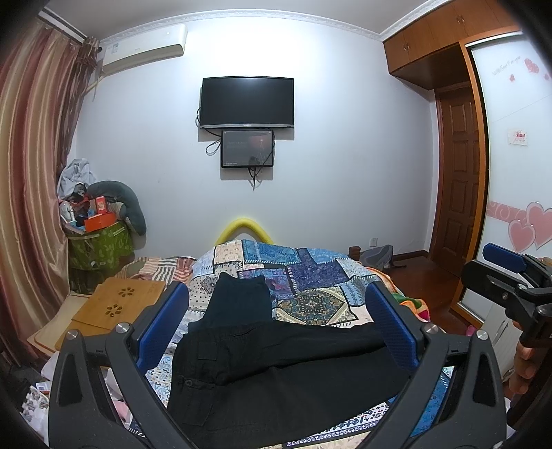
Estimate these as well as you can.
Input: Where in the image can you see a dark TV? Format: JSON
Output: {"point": [247, 102]}
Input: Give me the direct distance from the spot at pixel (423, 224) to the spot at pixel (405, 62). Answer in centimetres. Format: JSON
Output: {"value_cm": 181}
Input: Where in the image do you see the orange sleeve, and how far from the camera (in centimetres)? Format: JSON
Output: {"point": null, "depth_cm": null}
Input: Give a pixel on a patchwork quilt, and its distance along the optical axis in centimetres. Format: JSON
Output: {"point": [317, 276], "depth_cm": 82}
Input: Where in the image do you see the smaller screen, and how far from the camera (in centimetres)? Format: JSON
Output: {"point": [247, 149], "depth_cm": 153}
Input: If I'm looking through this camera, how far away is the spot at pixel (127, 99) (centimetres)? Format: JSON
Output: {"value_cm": 129}
